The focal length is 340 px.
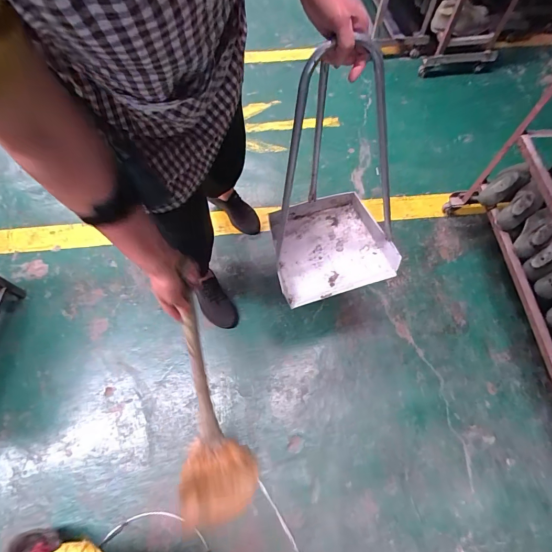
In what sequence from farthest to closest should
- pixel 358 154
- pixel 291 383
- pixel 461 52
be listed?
1. pixel 461 52
2. pixel 358 154
3. pixel 291 383

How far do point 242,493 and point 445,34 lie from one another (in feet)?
6.621

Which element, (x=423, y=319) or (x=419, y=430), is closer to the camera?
(x=419, y=430)

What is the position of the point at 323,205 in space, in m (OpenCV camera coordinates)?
(0.137, -0.205, 0.995)

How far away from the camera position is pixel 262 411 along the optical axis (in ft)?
3.521

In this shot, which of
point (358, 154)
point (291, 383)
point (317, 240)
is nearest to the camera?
point (317, 240)

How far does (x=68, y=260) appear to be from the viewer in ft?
4.304

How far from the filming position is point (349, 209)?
99.9 cm

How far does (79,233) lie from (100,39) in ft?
4.153

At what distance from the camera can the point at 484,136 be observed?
1626 mm

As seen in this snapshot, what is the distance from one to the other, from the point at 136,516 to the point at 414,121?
1.907m

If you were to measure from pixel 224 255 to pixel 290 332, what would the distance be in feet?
1.224

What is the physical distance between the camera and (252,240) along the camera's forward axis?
1317 millimetres

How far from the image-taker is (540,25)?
1899mm

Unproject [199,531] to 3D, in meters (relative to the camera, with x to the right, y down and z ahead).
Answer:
(-0.207, 0.695, 0.933)

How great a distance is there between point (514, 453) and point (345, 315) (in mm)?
639

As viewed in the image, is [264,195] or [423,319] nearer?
[423,319]

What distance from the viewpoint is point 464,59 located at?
171.7 centimetres

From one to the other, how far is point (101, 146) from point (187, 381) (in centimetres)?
86.8

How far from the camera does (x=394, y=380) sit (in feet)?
3.657

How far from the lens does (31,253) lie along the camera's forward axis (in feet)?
4.359

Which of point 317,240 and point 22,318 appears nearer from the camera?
point 317,240

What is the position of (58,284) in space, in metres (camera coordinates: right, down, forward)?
(-0.795, 0.032, 1.268)
